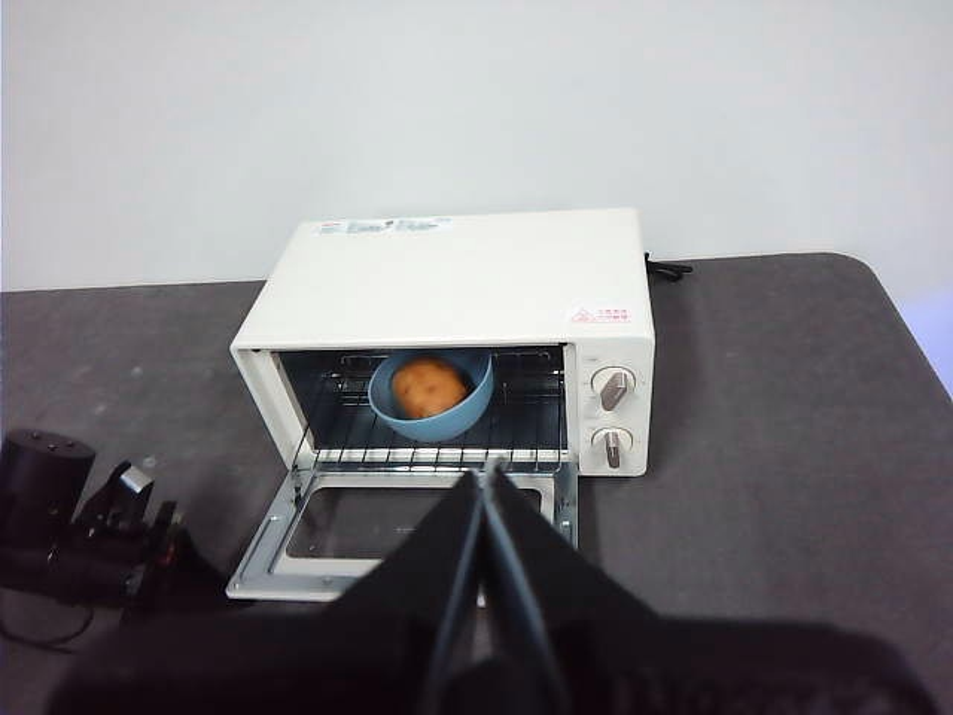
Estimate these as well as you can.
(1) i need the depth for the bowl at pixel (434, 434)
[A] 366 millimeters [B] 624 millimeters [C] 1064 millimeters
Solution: [B]
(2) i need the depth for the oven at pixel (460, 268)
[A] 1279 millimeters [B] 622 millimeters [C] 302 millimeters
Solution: [B]
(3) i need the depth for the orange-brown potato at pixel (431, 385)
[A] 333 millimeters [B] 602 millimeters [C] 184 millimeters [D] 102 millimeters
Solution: [B]
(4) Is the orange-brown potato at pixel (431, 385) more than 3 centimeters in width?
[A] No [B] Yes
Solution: [B]
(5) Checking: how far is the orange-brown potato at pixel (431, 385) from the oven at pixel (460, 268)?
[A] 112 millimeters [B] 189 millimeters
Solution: [A]
